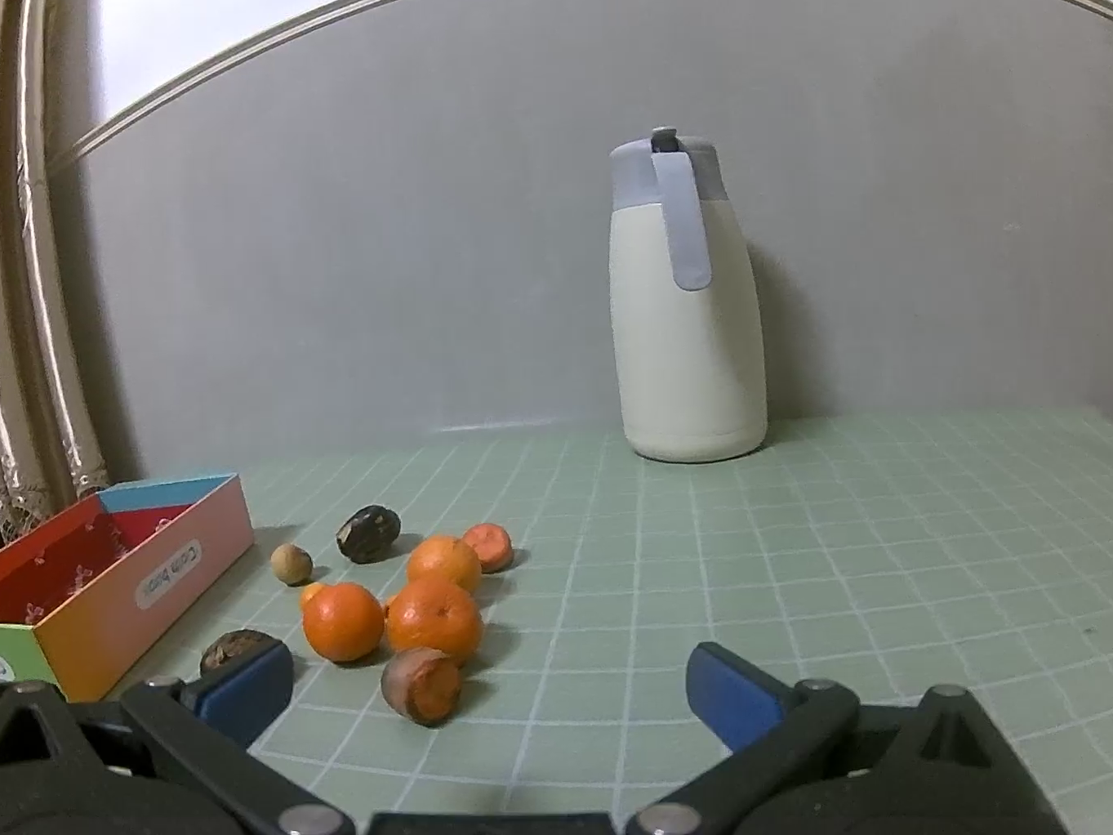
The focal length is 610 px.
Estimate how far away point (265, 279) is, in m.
0.668
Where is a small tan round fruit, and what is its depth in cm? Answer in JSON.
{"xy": [418, 683], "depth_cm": 22.7}
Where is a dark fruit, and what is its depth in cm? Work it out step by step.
Position in the image: (368, 535)
Edges: (347, 557), (393, 510)
Size in the image = √((393 - 347)² + (557 - 510)²) = 66 px
True size ≈ 4.3 cm
Distance from the camera = focal length · true size / size in the image = 610 · 4.3 / 66 = 39.7 cm
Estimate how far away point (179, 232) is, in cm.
67.7
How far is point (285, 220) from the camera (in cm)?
63.5
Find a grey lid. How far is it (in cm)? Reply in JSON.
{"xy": [631, 159], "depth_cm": 41.8}
